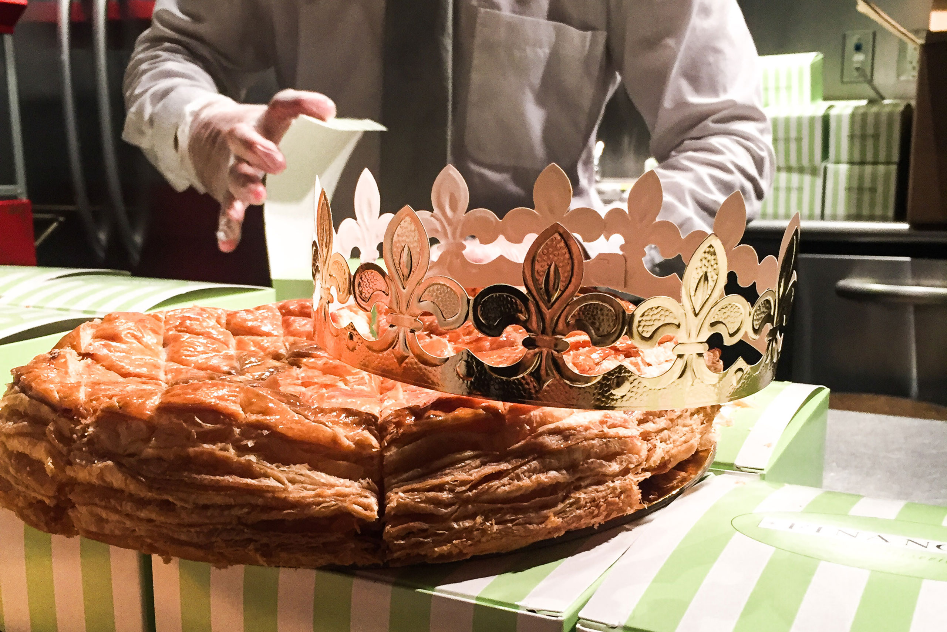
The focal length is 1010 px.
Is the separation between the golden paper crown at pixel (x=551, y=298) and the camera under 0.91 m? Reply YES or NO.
YES
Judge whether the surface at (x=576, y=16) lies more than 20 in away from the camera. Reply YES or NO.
YES
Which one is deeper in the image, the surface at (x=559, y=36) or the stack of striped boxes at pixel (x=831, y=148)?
I think the stack of striped boxes at pixel (x=831, y=148).
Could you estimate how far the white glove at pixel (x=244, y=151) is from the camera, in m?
Somewhere near 0.822 m.
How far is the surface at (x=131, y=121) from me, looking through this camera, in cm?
Roughly 86.6 cm.
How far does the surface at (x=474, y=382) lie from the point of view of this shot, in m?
It's roughly 0.374 m from the lens.
